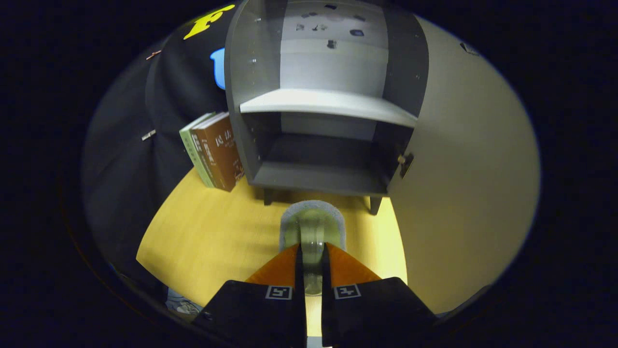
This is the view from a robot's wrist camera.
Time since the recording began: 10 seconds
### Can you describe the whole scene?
A wide-angle view looks past two dark gripper fingers with orange parts toward a yellow tabletop. A grey and white cabinet on short legs stands on the table with its door open, and a few books lean together on its left. Dark fabric with a yellow and a blue shape is on the left, and the edges of the round view are black.

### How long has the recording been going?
10 seconds

### Guess how far the spot at pixel (x=390, y=101) is from the lens. Give it in centimeters. Answer in JSON.
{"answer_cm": 36.6}

### How far away does the small latch at (x=404, y=164) sit from the point where this was shot (centimeters)? Answer in JSON.
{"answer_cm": 27.9}

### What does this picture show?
A robot gripper holds a rounded, partly see-through object over a yellow table, facing an open cabinet with books standing beside it.

